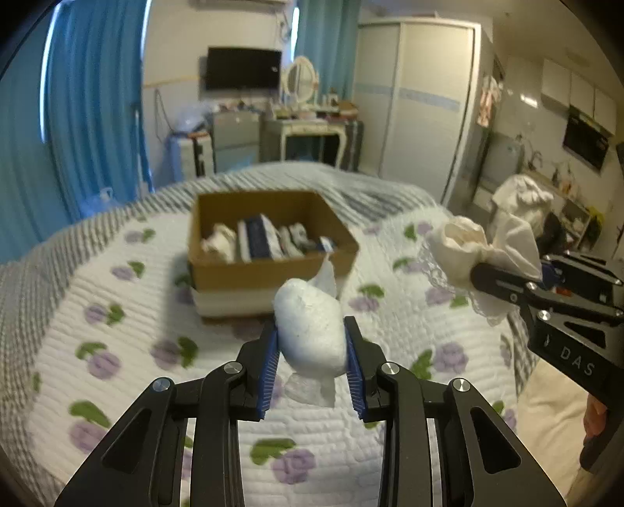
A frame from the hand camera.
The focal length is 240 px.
What depth would a depth sensor at the camera report for point x=200, y=286 (centimeters)?
Answer:
24.4
Distance between the pale wardrobe at pixel x=419, y=105 and point x=172, y=240 please
(Unit: centimeters)
If something is missing from the image, reply "absent".
Answer:
235.7
Camera-to-white cotton-like wad at pixel x=310, y=332 range (centimeters)? If something is missing from the image, reply "absent".
Answer:
9.7
Find the open cardboard box. Give the pixel, then the depth in centimeters. If something is missing from the image, reply "absent".
Answer:
x=269, y=269, 26.0 cm
Point to the white quilt. If something is missing from the image, reply "absent".
Answer:
x=129, y=312
what's the real distance point x=403, y=167 to point x=368, y=151
(Unit: centimeters)
Answer:
49.2
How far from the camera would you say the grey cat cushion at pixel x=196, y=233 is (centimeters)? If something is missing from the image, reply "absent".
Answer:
absent
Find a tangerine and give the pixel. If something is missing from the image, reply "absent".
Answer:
absent
